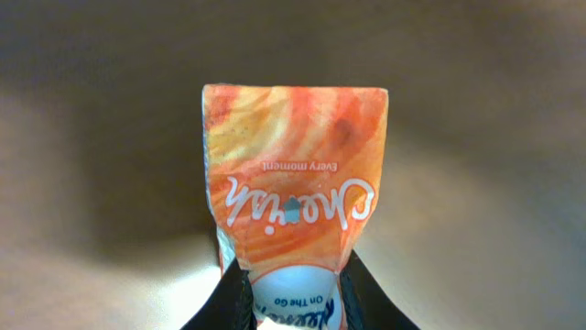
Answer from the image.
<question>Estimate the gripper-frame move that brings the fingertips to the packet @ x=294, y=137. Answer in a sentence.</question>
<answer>The fingertips will meet the packet @ x=294, y=137 after a gripper-frame move of 1 millimeter right, 46 millimeters up and 3 millimeters back.</answer>
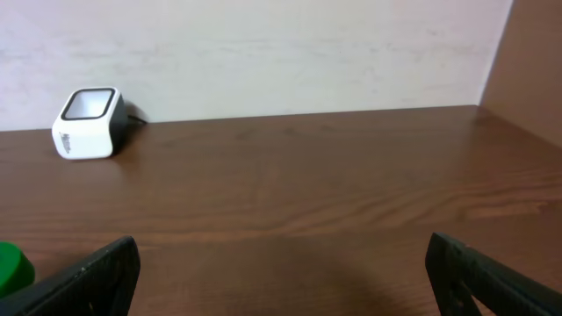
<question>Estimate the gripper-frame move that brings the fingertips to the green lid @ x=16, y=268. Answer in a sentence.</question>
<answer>The fingertips will meet the green lid @ x=16, y=268 after a gripper-frame move of 179 millimeters left, 78 millimeters down and 71 millimeters forward.</answer>
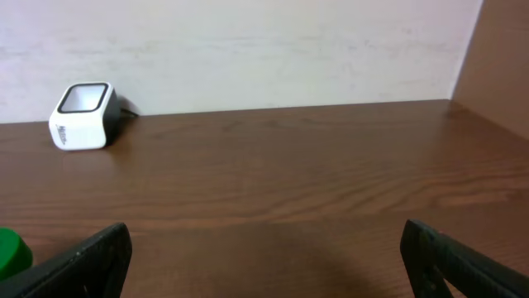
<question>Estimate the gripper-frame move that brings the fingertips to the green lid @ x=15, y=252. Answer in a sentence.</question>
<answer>The fingertips will meet the green lid @ x=15, y=252 after a gripper-frame move of 179 millimeters left, 78 millimeters down and 71 millimeters forward.</answer>
